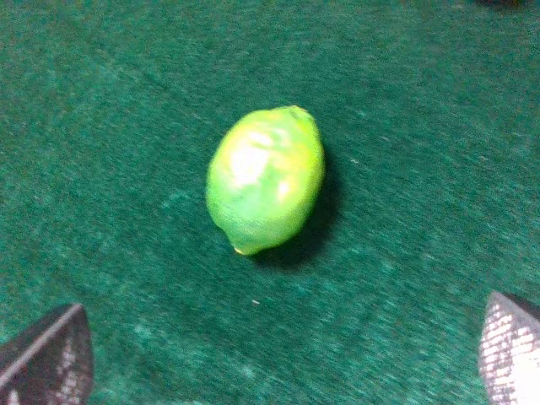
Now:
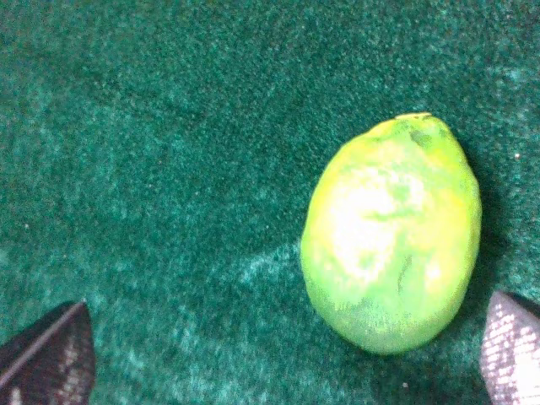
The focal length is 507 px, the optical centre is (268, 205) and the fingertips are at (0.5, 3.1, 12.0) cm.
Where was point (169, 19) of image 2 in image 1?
[162, 24]
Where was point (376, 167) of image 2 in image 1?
[267, 122]
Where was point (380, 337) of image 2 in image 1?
[246, 224]
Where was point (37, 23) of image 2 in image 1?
[71, 0]
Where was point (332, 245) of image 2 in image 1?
[230, 160]
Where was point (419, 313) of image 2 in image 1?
[271, 212]
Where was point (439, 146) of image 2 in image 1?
[305, 122]
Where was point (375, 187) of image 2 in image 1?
[264, 132]
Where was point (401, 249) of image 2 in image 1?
[269, 167]
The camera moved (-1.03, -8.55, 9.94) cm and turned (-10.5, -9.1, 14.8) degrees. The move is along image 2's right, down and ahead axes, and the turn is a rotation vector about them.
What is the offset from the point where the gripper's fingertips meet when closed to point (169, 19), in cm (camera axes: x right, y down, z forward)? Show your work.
Same point in image 1: (162, 24)
Lens distortion: small
With the camera's turn undone = (162, 24) rotated by (10.5, 9.1, -14.8) degrees = (181, -56)
Disparity in y = -56 - 19 = -75 px
Pixels from centre = -56 - 205 = -261 px
Depth = (focal length * move down - pixels from centre * move ahead) / disparity = (507 * (-8.55) - (-261) * 9.94) / (-75) = (-4334.85 - (-2594.34)) / (-75) = -1740.51 / (-75) = 23.2 cm
Right of the camera = (x - centre x) * depth / focal length = (169 - 268) * 23.2 / 507 = -4.5 cm
Down from the camera = (y - centre y) * depth / focal length = (19 - 205) * 23.2 / 507 = -8.5 cm
Offset = (right, down, depth) - fingertips = (-4.5, -8.5, 23.2) - (0.5, 3.1, 12.0) = (-5.0, -11.6, 11.2) cm
Between the fingers? no
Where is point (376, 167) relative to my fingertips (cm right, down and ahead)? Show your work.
Same point in image 1: (267, 122)
Lens distortion: small
With the camera's turn undone = (267, 122) rotated by (10.5, 9.1, -14.8) degrees = (314, 15)
Disparity in y = 15 - 167 = -152 px
Pixels from centre = 15 - 205 = -190 px
Depth = (focal length * move down - pixels from centre * move ahead) / disparity = (507 * (-8.55) - (-190) * 9.94) / (-152) = (-4334.85 - (-1888.6)) / (-152) = -2446.25 / (-152) = 16.1 cm
Right of the camera = (x - centre x) * depth / focal length = (376 - 268) * 16.1 / 507 = 3.4 cm
Down from the camera = (y - centre y) * depth / focal length = (167 - 205) * 16.1 / 507 = -1.2 cm
Offset = (right, down, depth) - fingertips = (3.4, -1.2, 16.1) - (0.5, 3.1, 12.0) = (2.9, -4.3, 4.1) cm
Between the fingers? no
